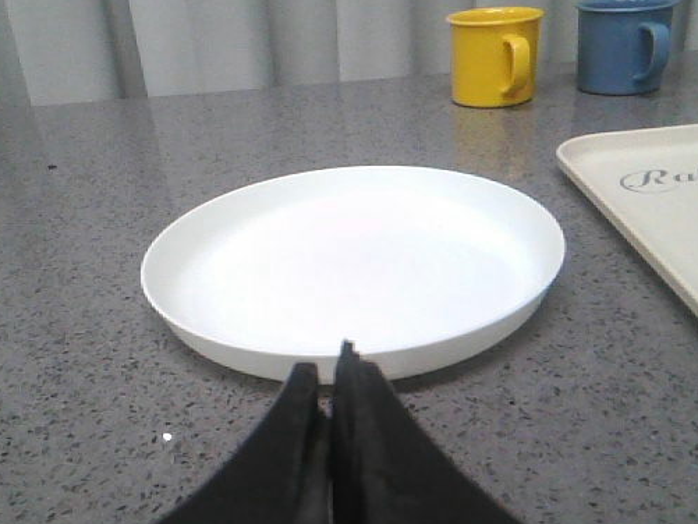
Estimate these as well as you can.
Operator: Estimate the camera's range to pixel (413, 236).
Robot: Roughly 13.7 inches.
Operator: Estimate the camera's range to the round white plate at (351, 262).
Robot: Roughly 12.9 inches.
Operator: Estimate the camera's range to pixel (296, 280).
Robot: Roughly 12.4 inches.
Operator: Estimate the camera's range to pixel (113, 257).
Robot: Roughly 14.2 inches.
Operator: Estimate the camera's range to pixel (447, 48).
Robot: Roughly 27.6 inches.
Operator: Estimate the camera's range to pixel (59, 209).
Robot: Roughly 16.9 inches.
